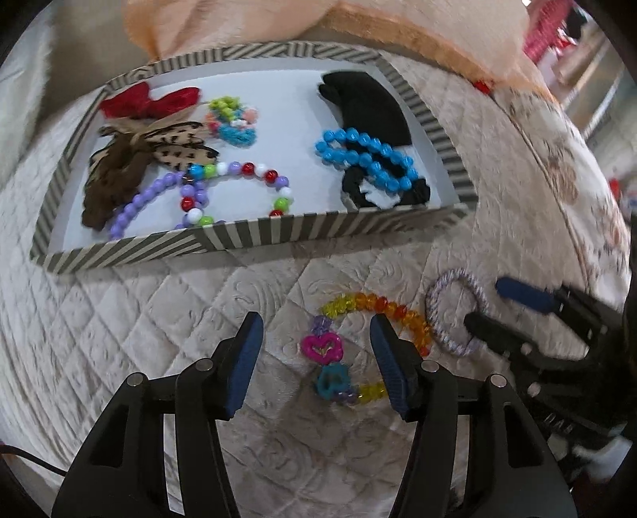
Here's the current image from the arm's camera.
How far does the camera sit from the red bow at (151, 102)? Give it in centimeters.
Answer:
roughly 15.2 centimeters
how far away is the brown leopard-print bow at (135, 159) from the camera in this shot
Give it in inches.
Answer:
roughly 5.1 inches
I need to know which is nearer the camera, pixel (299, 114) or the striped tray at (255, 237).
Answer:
the striped tray at (255, 237)
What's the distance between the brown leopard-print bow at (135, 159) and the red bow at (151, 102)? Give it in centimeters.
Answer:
roughly 7.9 centimeters
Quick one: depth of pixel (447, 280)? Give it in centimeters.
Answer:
roughly 15.1 centimeters
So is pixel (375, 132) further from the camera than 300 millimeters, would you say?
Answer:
no
